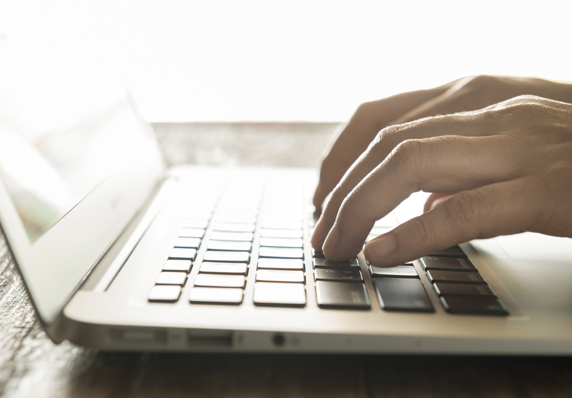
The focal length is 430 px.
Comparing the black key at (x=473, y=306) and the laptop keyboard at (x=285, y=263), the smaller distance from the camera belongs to the black key.
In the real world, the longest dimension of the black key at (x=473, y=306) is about 17 mm.
